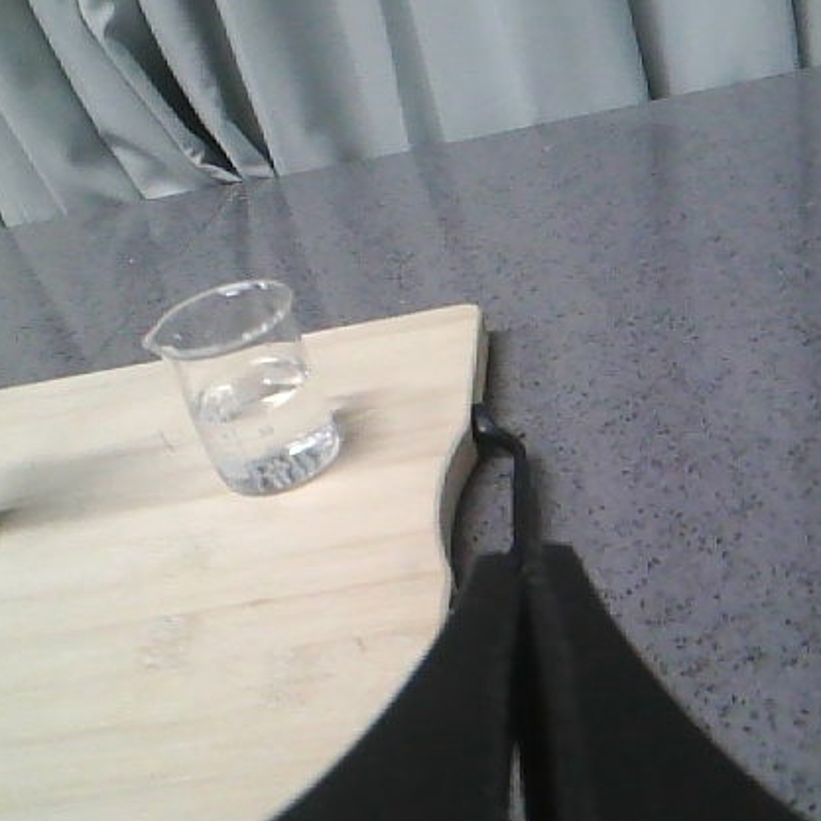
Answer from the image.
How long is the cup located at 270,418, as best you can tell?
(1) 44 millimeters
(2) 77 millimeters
(2)
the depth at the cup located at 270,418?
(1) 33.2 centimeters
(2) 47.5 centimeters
(1)
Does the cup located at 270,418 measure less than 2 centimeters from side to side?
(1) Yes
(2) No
(2)
